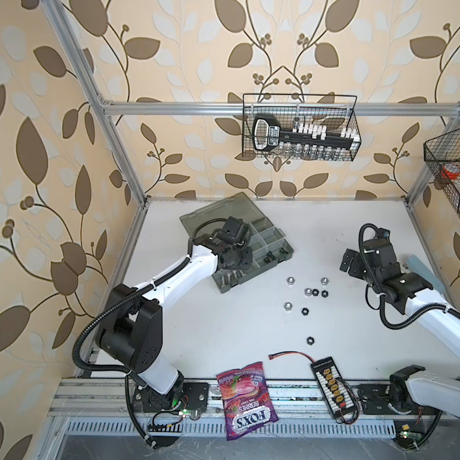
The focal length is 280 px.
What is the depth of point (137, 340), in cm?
44.5
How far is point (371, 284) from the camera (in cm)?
65.4
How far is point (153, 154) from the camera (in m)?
1.093
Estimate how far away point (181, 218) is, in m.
1.155
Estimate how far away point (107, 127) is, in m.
0.970
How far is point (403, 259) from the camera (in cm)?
102.1
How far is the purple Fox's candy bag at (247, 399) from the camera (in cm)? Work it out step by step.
Physical size: about 12.2 cm
Opposite edges: (224, 405), (270, 393)
Apparent size = sqrt((270 - 224)^2 + (405 - 393)^2) = 48 px
Depth = focal length * physical size / apparent size = 280 * 12.2 / 48 = 71.2 cm
